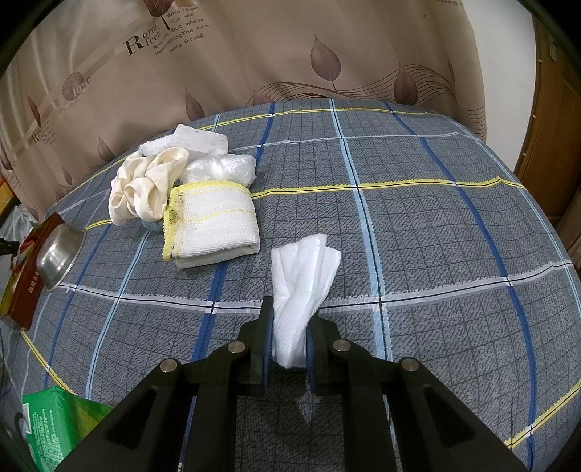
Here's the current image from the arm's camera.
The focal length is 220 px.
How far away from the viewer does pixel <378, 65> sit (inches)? about 11.1 inches
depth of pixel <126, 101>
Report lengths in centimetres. about 31.4 centimetres
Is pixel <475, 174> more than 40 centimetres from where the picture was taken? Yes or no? no
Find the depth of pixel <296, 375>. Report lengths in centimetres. about 10.0 centimetres
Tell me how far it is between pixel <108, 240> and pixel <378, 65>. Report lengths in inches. about 20.1 inches
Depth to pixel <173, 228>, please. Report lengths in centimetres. about 14.2 centimetres
